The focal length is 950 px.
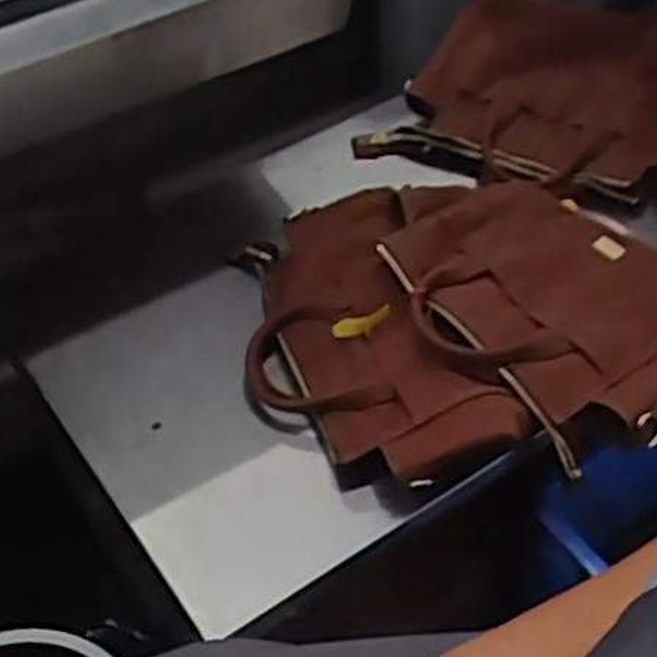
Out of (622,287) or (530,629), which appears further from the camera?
(622,287)

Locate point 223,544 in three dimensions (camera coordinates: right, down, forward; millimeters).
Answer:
(-79, 163, 715)

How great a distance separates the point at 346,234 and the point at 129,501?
0.996ft

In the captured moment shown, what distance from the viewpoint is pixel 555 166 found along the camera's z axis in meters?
0.939

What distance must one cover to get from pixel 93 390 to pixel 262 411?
0.143 meters

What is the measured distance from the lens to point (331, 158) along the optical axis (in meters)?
1.063

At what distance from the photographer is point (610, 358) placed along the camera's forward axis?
0.754 metres

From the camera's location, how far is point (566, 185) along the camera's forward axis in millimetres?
933

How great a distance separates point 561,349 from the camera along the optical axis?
76.5cm

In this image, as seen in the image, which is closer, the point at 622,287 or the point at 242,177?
the point at 622,287

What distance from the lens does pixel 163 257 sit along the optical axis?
113.8 cm

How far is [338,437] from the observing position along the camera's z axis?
0.747 m

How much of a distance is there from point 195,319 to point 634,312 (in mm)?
396

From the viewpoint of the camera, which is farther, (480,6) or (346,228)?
(480,6)

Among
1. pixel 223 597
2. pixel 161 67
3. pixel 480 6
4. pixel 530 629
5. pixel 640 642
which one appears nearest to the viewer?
pixel 640 642

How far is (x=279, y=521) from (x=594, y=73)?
1.985ft

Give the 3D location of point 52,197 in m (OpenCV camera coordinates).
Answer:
(-0.335, -0.158, 1.182)

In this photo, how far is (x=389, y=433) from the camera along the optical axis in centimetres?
73.3

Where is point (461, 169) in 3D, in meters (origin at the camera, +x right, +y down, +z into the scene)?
(0.142, -0.170, 1.028)

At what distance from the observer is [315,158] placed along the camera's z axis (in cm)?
105.9

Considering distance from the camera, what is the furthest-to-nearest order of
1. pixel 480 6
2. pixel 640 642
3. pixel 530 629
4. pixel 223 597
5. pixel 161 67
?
pixel 480 6
pixel 161 67
pixel 223 597
pixel 530 629
pixel 640 642

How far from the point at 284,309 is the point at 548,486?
277 millimetres

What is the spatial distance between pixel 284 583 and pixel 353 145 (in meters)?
0.514
